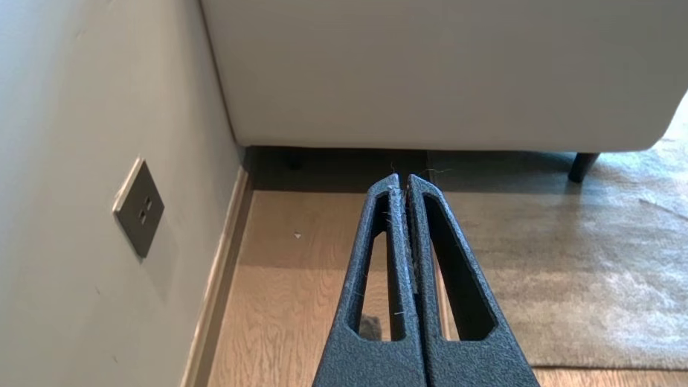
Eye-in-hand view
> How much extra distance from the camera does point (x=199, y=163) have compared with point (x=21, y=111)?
Point (x=199, y=163) is farther by 16.0 in.
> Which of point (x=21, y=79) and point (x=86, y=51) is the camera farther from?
Point (x=86, y=51) lies farther out.
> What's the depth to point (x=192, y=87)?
The depth is 29.7 in.
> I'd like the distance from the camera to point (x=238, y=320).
34.2 in, roughly.
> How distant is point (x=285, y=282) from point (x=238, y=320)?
Estimated: 4.4 in.
